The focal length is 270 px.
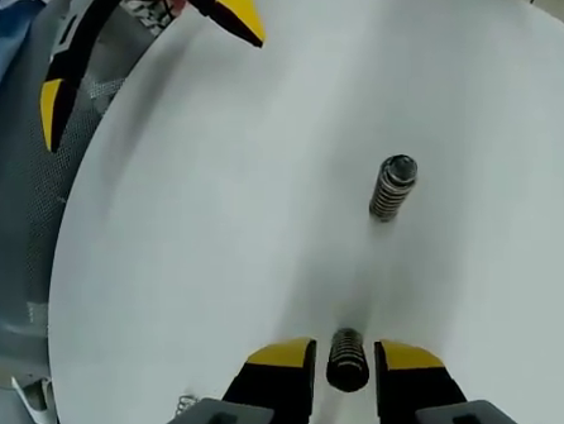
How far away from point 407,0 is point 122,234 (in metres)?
0.354

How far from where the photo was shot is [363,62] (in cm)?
18.2

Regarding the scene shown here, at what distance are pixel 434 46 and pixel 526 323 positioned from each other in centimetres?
23.5

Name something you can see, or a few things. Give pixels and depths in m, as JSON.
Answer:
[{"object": "spring", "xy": [347, 360], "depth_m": 0.093}]

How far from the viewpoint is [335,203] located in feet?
0.509

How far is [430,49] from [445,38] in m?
0.031

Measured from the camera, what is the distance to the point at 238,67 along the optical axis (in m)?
0.207

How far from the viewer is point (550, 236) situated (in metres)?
0.115

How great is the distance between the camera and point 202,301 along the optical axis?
0.157 meters

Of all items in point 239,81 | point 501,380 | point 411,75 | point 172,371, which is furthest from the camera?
point 239,81

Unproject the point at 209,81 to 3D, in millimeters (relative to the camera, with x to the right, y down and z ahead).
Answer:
(-68, -112, 209)

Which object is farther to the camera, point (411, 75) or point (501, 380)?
point (411, 75)

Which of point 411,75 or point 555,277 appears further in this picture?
point 411,75

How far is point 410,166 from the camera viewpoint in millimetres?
93

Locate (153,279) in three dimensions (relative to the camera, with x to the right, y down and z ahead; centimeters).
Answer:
(-9.2, 4.4, 17.0)

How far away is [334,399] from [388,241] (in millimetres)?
99

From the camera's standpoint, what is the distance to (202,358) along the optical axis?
0.147 m

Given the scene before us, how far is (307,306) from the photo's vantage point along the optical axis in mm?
143
